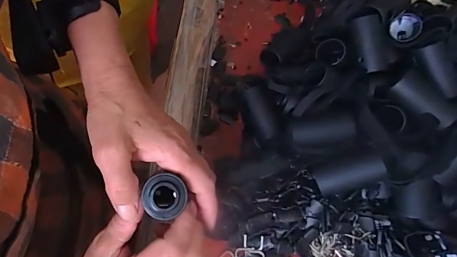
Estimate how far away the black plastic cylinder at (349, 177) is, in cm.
31.0
